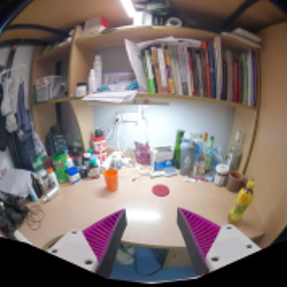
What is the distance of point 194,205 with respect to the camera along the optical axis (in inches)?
22.62

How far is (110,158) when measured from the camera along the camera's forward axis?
0.906 meters

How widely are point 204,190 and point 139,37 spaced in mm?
897

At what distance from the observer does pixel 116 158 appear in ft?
2.819

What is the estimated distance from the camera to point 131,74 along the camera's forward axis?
32.59 inches

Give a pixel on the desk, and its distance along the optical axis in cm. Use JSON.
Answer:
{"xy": [149, 207], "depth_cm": 57.6}

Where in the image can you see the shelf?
[175,99]

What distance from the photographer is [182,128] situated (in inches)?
40.24

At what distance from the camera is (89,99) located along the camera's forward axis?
1.945 feet

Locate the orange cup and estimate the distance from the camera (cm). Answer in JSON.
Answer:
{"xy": [111, 178], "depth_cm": 65.0}

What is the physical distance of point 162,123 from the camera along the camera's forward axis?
1.030 meters

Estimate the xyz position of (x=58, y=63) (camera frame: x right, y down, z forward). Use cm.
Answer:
(-72.1, -68.9, 86.6)

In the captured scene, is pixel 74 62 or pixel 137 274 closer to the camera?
pixel 74 62

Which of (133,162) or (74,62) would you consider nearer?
(74,62)

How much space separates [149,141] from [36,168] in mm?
834

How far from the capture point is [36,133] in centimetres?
75.3

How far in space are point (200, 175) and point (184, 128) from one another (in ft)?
1.247

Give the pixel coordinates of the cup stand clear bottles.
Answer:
(197, 153)

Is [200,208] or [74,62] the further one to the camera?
[74,62]

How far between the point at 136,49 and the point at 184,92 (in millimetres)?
340

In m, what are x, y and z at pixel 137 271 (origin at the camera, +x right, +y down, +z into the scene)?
(-0.067, 1.000, 0.754)
